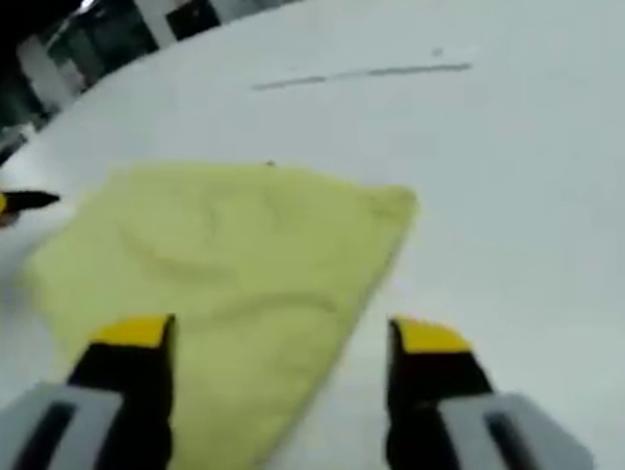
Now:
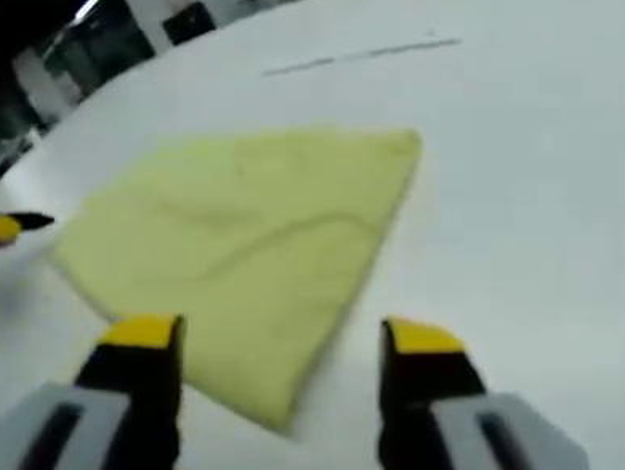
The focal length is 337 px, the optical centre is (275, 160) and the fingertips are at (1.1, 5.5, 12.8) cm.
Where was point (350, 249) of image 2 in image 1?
[322, 333]
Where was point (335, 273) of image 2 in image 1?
[310, 350]
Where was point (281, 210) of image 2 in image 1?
[256, 269]
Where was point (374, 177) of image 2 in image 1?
[355, 246]
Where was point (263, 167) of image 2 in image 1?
[240, 212]
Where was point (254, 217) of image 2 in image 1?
[227, 271]
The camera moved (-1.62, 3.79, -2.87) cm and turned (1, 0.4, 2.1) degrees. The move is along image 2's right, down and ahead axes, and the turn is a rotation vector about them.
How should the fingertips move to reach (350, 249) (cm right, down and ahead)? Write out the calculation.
In image 1: (322, 333)
Lens distortion: too large to triangulate
Depth ≈ 17.8 cm
Right of the camera ≈ 4.1 cm
Down from the camera ≈ 4.9 cm
Offset = (right, down, depth) - fingertips = (4.1, 4.9, 17.8) - (1.1, 5.5, 12.8) = (3.0, -0.6, 5.0) cm
Is that point where the fingertips would close? no
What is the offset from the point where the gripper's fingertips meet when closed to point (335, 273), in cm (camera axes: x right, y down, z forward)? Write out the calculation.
In image 1: (310, 350)
Lens distortion: too large to triangulate
Depth ≈ 17.0 cm
Right of the camera ≈ 3.2 cm
Down from the camera ≈ 6.0 cm
Offset = (right, down, depth) - fingertips = (3.2, 6.0, 17.0) - (1.1, 5.5, 12.8) = (2.1, 0.5, 4.2) cm
Is that point where the fingertips would close? no
